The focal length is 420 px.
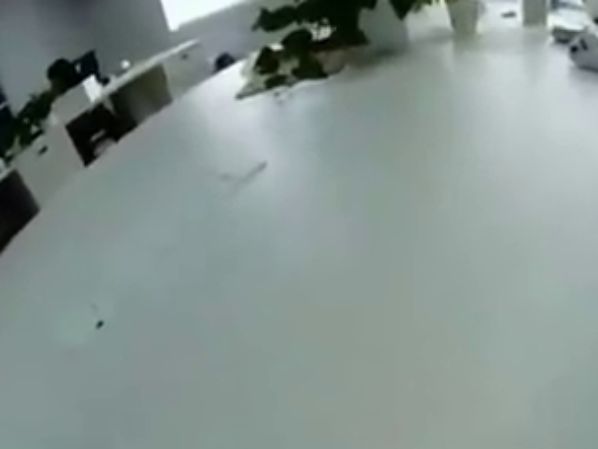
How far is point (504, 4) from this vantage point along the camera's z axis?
1.149 m

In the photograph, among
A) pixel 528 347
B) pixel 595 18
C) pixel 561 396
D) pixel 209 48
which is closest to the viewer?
pixel 561 396

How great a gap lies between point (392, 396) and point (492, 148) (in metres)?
0.279

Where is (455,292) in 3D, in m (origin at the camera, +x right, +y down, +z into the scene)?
(0.099, 0.042, 0.247)

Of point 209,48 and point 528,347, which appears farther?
point 209,48

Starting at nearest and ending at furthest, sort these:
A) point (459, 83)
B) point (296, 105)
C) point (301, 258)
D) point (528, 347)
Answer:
point (528, 347)
point (301, 258)
point (459, 83)
point (296, 105)

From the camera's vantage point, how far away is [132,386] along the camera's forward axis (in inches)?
11.12

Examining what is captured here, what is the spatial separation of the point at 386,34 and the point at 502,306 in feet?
2.177

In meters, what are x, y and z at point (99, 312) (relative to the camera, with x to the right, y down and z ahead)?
(-0.205, 0.072, 0.379)

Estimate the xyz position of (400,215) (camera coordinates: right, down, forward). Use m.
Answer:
(0.081, -0.008, 0.330)

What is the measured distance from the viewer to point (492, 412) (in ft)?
0.577

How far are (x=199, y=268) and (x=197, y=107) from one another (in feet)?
1.947

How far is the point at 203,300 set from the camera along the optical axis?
1.078 ft

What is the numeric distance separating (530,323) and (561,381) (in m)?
0.043

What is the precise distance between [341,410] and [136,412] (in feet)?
0.510

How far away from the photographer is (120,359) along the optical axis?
312mm

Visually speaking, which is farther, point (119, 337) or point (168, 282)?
point (168, 282)

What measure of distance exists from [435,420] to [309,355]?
0.295ft

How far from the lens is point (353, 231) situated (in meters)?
0.332

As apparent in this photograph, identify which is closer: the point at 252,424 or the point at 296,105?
the point at 252,424

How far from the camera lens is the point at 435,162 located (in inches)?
15.03

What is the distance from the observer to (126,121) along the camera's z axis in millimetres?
3254

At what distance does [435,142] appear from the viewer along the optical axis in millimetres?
414
